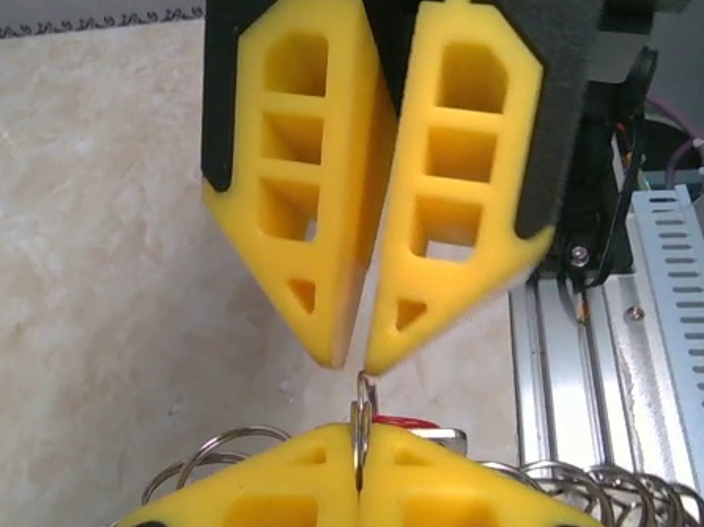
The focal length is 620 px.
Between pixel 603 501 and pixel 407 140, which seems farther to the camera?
pixel 603 501

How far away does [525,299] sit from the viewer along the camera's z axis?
410 millimetres

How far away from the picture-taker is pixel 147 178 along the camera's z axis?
53.5 cm

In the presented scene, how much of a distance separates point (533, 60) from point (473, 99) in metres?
0.016

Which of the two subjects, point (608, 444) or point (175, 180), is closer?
point (608, 444)

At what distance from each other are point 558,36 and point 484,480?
6.2 cm

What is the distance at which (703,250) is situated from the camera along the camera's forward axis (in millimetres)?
406

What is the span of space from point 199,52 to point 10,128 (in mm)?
203

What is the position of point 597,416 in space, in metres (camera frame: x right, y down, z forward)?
(0.142, 0.088, 0.360)

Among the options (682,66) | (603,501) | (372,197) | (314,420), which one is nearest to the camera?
(372,197)

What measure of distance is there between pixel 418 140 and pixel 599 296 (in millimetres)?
342

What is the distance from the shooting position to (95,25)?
76.9 centimetres

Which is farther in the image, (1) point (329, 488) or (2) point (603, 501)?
(2) point (603, 501)

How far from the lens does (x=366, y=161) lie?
11.0 centimetres

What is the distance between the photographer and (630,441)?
1.145 feet

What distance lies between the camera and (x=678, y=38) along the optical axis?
52.1 centimetres

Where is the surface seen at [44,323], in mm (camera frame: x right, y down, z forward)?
(-230, 44, 465)

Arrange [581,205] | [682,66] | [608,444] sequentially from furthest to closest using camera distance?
[682,66] > [581,205] > [608,444]

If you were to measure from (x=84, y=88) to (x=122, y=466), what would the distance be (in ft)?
1.343

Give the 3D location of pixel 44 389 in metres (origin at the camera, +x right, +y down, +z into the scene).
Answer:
(-0.213, 0.087, 0.432)

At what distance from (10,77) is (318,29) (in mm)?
696

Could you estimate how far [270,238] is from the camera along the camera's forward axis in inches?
4.09

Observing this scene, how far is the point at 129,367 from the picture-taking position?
0.431m
